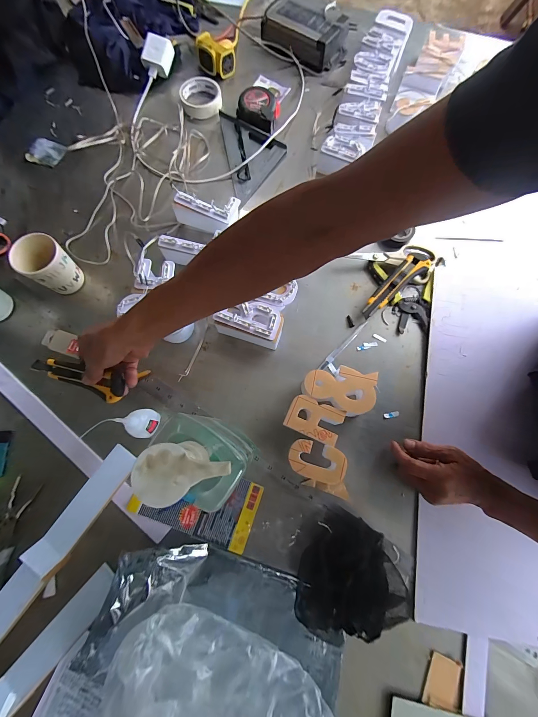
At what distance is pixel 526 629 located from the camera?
0.395 m

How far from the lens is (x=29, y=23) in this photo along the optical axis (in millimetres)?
601

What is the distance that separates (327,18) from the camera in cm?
65.3

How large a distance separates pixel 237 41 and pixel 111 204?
499 millimetres

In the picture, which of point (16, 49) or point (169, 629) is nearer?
point (169, 629)

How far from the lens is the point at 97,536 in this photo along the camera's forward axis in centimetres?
43.9

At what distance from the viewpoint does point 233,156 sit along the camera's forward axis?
1.942 ft

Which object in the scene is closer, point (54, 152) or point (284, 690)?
point (284, 690)

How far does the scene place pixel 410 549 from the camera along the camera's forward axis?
1.380 ft

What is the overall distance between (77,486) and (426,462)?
51.5 centimetres

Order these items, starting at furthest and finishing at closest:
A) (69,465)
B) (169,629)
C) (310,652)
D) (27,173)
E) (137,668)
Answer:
(27,173)
(69,465)
(310,652)
(169,629)
(137,668)

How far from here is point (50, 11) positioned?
62.1 centimetres

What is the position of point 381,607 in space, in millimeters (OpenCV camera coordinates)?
(140, 311, 349)

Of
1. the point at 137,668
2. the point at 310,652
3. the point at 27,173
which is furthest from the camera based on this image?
the point at 27,173

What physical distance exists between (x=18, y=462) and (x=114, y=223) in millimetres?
454

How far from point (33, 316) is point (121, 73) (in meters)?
0.576

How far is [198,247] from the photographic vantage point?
0.493m

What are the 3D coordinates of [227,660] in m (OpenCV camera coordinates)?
(-0.048, 0.351, 0.326)

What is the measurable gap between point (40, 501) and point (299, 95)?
3.140 feet

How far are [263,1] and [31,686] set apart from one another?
1.422 metres

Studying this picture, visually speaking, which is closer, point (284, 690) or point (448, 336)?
point (284, 690)

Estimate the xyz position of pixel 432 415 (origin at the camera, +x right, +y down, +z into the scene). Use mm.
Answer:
(285, 100, 490)

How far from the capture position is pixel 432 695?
1.219ft
